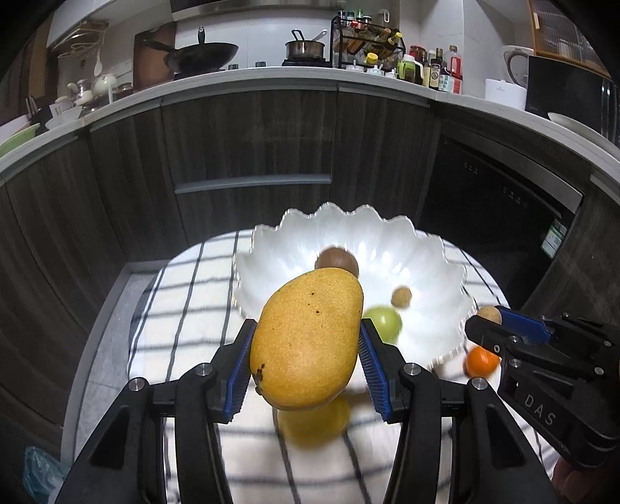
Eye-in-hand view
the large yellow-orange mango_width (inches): 1.8
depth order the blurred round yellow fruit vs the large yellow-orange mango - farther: blurred round yellow fruit
